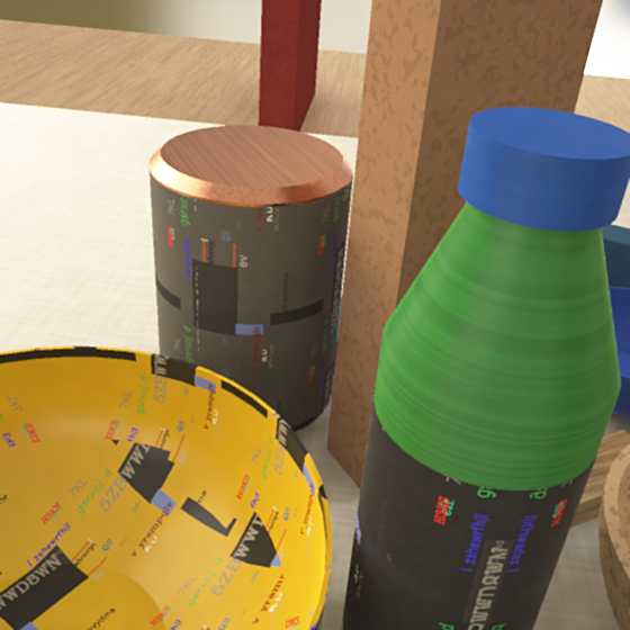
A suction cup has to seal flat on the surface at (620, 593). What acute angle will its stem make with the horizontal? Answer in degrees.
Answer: 11 deg
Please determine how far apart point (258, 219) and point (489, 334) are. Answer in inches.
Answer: 4.6 inches
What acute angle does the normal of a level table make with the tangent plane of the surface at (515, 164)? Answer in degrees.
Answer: 0 deg
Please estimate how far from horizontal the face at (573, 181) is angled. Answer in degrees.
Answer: 90 deg
